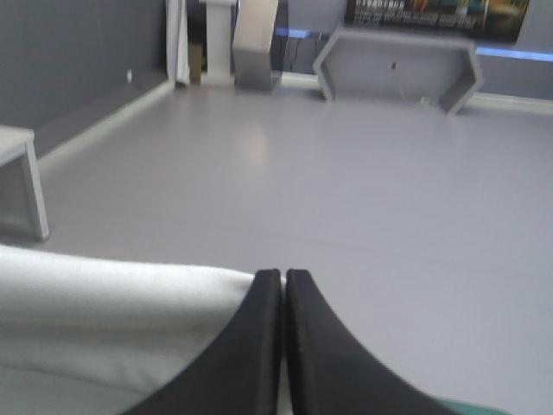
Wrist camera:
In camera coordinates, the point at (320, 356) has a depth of 7.6 cm.
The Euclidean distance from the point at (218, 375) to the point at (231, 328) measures 1.7 cm.
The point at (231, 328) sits 8.7 cm from the camera.
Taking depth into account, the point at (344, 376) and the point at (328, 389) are 0.5 cm apart.
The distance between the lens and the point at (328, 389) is 6.6 cm.
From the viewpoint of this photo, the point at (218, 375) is 7.0 cm away.
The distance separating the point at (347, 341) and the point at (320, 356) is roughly 0.9 cm.
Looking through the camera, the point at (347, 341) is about 8.3 cm away.
